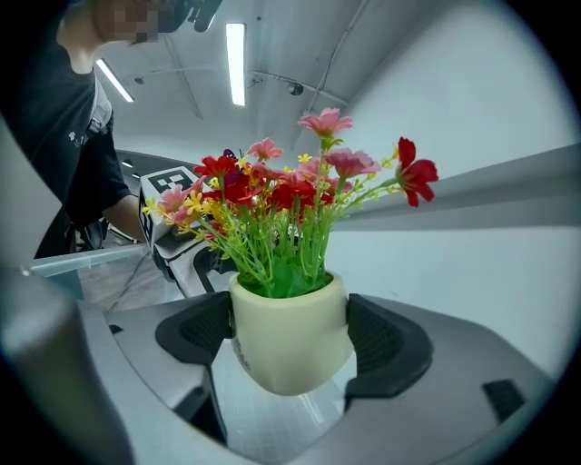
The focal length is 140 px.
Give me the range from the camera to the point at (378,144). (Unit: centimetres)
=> approx. 78.7 centimetres
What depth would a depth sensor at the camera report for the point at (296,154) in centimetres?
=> approx. 299.4 centimetres
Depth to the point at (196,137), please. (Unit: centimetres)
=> approx. 255.6 centimetres
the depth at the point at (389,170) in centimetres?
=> approx. 65.3 centimetres
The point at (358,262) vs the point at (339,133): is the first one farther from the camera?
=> nope
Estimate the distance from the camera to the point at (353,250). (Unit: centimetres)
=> approx. 104.1 centimetres
